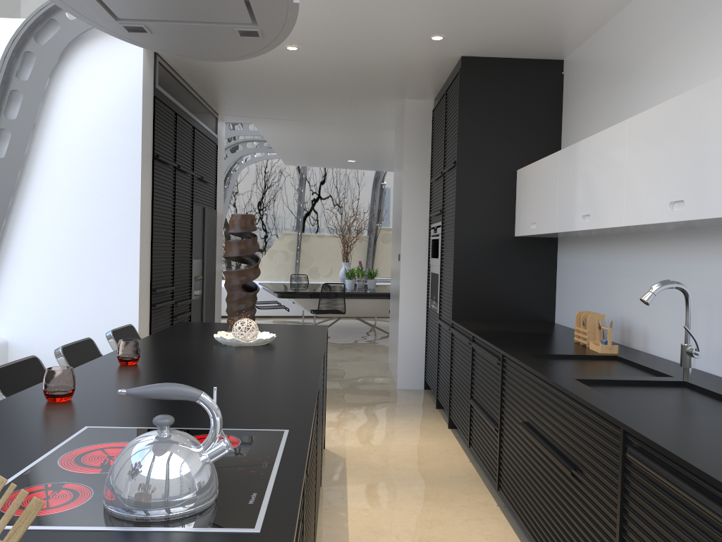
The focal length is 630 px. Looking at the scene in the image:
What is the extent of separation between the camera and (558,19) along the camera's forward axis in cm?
404

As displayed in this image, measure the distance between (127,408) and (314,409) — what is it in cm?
58

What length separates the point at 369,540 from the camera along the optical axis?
2.96 metres

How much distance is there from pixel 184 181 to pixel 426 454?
3.36 m

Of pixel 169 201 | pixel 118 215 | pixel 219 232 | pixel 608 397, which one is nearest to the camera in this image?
pixel 608 397

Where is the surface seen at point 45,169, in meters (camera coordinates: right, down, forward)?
(-2.36, -0.76, 4.68)

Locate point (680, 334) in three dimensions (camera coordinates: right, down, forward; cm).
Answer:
(159, 32, 311)

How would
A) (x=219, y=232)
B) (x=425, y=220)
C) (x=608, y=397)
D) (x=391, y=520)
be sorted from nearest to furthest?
(x=608, y=397) < (x=391, y=520) < (x=425, y=220) < (x=219, y=232)

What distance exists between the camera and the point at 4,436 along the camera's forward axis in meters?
1.63

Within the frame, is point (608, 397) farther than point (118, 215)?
No

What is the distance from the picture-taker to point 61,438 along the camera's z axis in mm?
1624

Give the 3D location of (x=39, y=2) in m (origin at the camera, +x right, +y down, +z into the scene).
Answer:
(-2.28, -1.90, 4.43)

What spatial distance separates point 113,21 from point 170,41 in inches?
6.9

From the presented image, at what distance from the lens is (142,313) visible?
481 centimetres

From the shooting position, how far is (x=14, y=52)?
179 inches

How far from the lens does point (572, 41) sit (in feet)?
14.6

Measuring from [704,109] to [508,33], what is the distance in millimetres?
2235

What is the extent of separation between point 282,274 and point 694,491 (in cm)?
1180

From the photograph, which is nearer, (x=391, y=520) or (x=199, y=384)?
(x=199, y=384)

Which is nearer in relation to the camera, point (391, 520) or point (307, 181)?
point (391, 520)

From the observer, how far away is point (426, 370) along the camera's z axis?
244 inches

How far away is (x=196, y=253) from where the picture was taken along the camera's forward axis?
633cm

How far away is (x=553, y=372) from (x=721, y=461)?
116 centimetres
